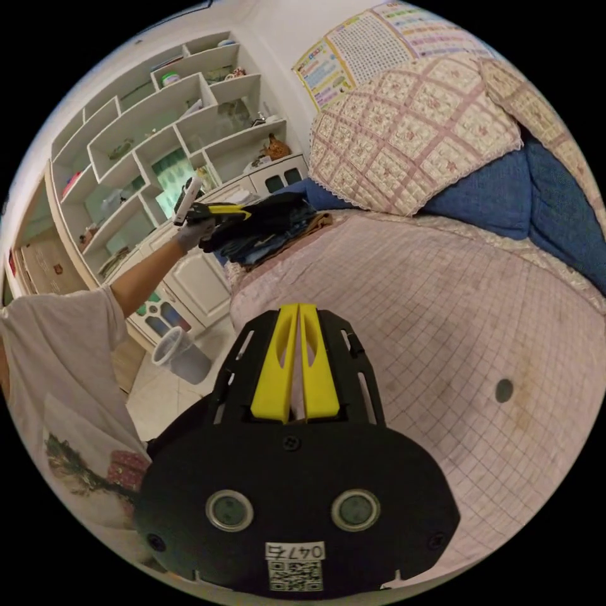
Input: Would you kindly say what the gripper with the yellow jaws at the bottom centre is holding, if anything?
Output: That gripper isn't holding anything; its yellow jaws are empty.
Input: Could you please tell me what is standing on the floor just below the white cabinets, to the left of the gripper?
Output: It is a pale grey waste bin.
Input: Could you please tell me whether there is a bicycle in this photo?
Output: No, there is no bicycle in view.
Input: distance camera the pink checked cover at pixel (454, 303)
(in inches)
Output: 9.3
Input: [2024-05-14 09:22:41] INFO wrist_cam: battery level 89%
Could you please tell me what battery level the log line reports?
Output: The log line reports a battery level of 89%.
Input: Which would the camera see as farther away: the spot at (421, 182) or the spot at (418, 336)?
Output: spot at (421, 182)
